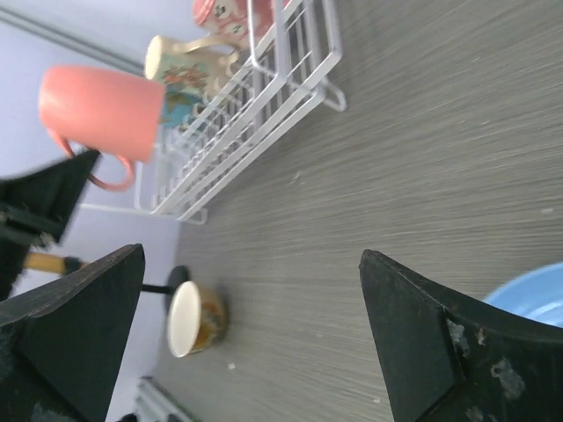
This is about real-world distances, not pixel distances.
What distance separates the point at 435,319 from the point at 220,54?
63.6 centimetres

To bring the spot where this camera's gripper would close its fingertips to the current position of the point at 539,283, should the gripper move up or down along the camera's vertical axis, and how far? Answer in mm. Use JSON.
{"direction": "down", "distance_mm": 28}

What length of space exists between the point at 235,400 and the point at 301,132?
1.281 ft

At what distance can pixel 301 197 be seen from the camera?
50.8cm

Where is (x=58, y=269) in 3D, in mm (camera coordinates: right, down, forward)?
(-416, 109, 680)

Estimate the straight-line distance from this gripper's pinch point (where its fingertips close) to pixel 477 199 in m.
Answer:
0.239

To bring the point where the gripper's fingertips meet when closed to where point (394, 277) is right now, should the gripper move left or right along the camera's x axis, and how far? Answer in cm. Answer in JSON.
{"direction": "right", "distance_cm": 4.6}

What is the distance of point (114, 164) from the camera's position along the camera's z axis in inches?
34.07

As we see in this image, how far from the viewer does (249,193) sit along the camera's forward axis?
0.626 metres

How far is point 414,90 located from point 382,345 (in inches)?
12.94

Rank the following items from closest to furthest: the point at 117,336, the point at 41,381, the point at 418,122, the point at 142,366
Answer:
the point at 41,381 < the point at 117,336 < the point at 418,122 < the point at 142,366

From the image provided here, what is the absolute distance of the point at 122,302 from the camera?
4.81 inches

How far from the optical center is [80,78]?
0.335 meters

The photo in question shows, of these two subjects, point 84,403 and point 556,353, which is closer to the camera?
point 556,353

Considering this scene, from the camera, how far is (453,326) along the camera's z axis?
0.266 feet

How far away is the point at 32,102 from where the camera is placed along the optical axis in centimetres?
77.2

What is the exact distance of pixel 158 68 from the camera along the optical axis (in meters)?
0.585

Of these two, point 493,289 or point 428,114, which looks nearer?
point 493,289

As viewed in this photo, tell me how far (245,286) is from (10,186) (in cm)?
34.2

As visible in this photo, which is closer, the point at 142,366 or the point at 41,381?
the point at 41,381

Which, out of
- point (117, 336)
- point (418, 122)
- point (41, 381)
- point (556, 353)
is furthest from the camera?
point (418, 122)

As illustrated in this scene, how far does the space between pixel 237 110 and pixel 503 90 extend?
0.457 meters

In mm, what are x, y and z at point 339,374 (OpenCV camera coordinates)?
(58, 166, 390)

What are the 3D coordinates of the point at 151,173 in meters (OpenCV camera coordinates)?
(-0.315, -0.091, 0.904)

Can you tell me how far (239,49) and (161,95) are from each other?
302 mm

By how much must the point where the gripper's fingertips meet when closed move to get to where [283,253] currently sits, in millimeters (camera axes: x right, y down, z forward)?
(15, 40, 365)

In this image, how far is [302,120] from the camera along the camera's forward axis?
0.545 m
